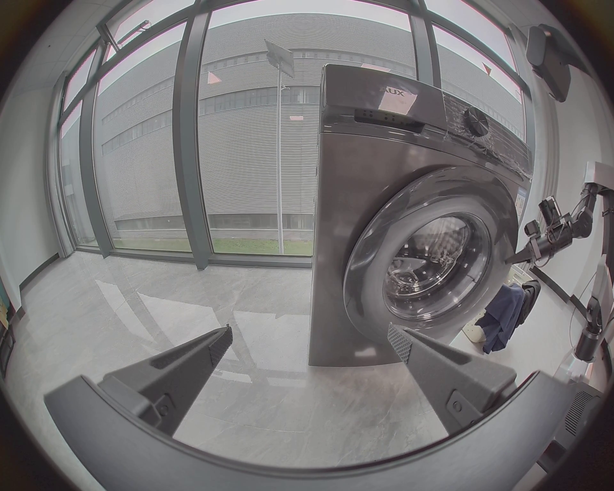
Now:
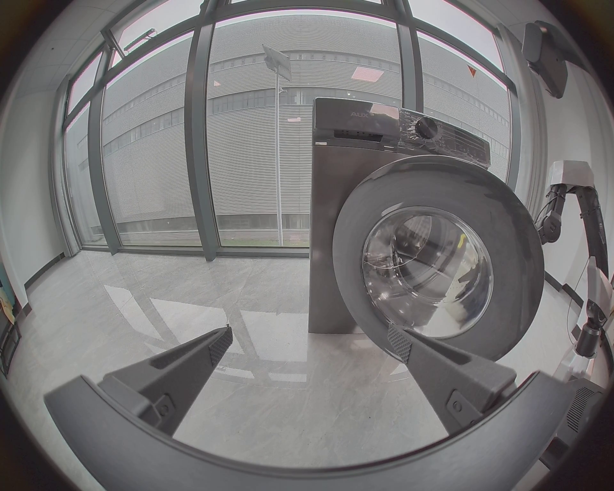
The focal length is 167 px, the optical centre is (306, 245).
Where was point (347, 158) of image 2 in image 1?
[373, 154]
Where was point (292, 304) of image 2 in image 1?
[291, 326]
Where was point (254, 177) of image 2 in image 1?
[250, 177]
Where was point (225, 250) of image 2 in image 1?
[218, 257]
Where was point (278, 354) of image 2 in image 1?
[273, 390]
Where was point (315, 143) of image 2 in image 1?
[323, 130]
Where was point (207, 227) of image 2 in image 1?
[197, 233]
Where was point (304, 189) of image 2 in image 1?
[307, 188]
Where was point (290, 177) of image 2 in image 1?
[291, 176]
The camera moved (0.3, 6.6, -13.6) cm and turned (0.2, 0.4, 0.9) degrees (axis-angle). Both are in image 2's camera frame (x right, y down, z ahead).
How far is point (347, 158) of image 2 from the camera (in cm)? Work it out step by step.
Match in image 1: (373, 154)
Lens distortion: too large to triangulate
Depth by eye ≈ 37.3 cm
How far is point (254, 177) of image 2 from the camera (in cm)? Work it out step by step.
Match in image 1: (250, 177)
Lens distortion: small
Without the rotation = (250, 177) rotated by (-0.2, -0.4, -0.9) degrees = (248, 178)
Disparity in x = 248 − 254 = -6 px, too small to triangulate
Depth by eye ≈ 110.4 cm
